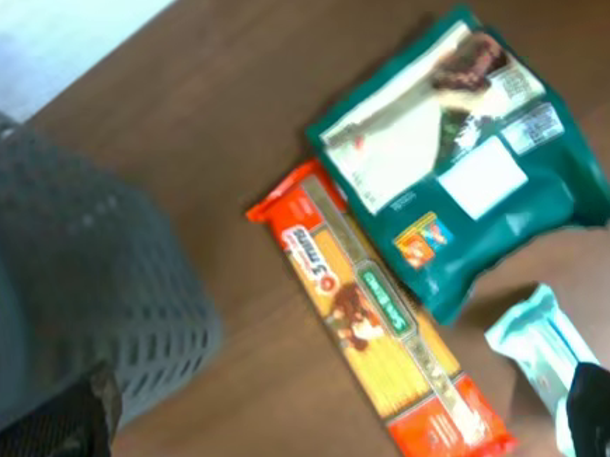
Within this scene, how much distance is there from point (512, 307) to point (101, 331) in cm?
31.0

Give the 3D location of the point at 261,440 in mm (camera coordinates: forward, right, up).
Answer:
(461, -42, -211)

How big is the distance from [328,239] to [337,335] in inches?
3.55

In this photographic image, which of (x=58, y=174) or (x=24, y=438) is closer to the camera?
(x=24, y=438)

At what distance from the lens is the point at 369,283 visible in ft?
1.366

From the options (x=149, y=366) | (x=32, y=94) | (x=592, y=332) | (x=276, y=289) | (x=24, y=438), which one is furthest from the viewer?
(x=32, y=94)

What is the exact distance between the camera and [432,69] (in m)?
0.406

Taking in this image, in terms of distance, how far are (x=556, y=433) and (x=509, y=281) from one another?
134 millimetres

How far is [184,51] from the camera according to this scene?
57.4 centimetres

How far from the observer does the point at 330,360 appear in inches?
17.71

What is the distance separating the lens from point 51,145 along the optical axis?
0.385 metres

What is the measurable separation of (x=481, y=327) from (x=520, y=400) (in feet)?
0.227

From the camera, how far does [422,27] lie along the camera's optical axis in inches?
18.54

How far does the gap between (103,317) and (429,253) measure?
0.793ft

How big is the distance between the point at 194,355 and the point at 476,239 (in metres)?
0.268

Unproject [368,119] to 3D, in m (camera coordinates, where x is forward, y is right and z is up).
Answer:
(0.422, 0.060, 0.102)

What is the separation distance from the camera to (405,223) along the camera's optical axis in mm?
375

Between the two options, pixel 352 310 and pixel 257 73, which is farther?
pixel 257 73

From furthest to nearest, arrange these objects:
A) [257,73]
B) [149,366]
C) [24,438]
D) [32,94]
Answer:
1. [32,94]
2. [257,73]
3. [149,366]
4. [24,438]

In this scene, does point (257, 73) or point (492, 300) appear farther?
point (257, 73)

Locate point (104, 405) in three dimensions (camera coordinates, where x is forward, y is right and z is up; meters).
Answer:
(0.093, -0.039, -0.035)

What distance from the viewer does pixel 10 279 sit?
0.763 ft

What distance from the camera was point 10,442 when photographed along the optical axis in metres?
0.070
